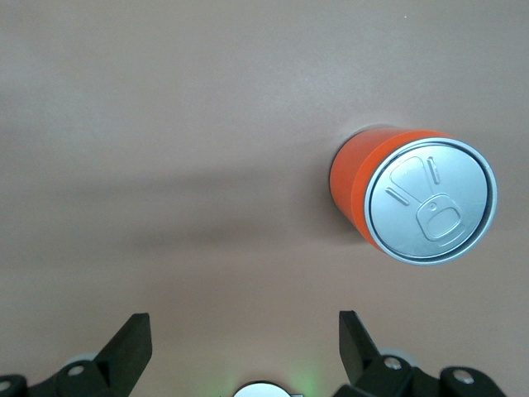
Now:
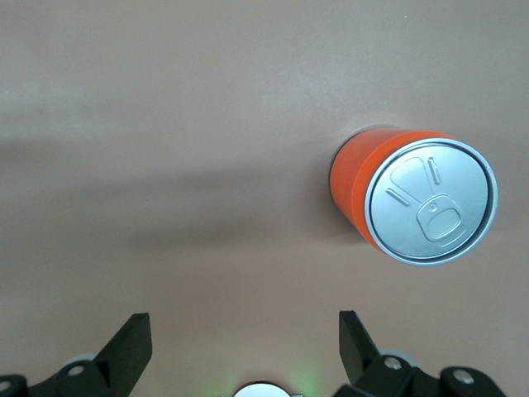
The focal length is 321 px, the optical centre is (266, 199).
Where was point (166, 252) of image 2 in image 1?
[166, 252]
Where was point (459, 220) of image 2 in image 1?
[458, 219]
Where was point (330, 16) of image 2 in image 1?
[329, 17]
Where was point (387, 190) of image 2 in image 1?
[386, 190]
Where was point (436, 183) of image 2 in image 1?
[436, 182]
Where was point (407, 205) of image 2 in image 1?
[407, 204]
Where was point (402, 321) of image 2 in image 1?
[402, 321]
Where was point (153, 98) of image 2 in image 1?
[153, 97]
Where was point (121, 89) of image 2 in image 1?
[121, 89]
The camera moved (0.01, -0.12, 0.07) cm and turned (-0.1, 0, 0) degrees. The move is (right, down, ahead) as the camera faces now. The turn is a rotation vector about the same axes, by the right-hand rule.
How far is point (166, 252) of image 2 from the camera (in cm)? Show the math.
In image 1: (166, 252)
Lens distortion: small
Corrected for the turn = (166, 252) rotated by (0.1, 0, 0) degrees = (166, 251)
Disparity in y = 251 - 252 = -1 px, too small to triangulate
Depth ~ 63.7 cm
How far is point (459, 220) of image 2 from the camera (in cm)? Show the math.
In image 1: (458, 219)
Lens distortion: small
Corrected for the turn = (458, 219) rotated by (0.1, 0, 0) degrees = (458, 218)
Disparity in y = 218 - 220 = -2 px, too small to triangulate
Depth ~ 40.4 cm
